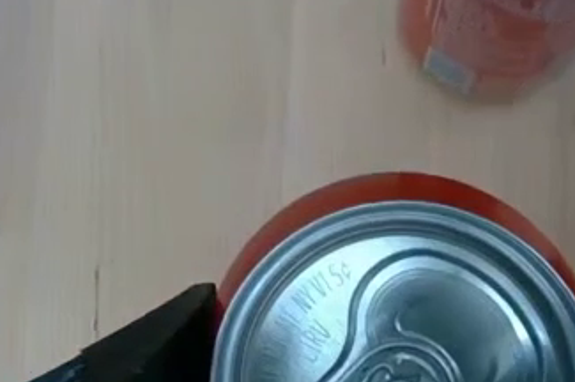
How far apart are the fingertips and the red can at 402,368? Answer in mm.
25 mm

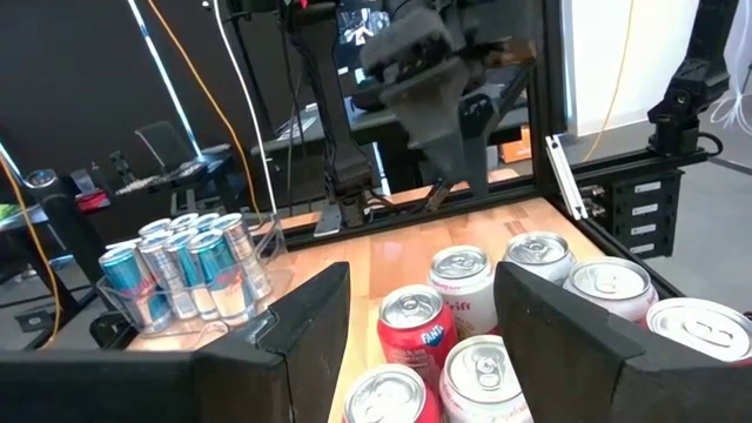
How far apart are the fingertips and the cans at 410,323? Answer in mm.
204 mm

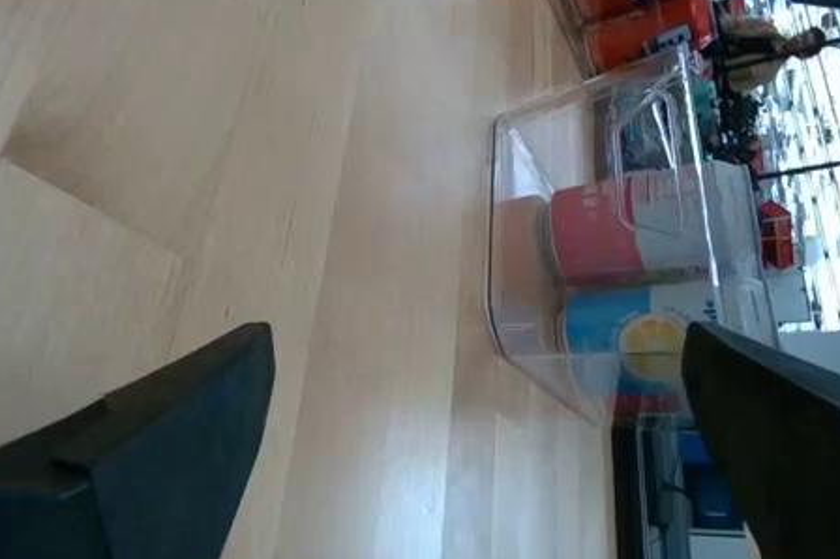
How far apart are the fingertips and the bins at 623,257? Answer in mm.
284 mm

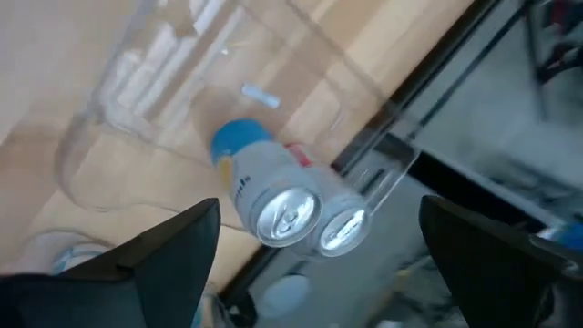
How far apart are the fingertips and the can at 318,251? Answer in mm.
153 mm

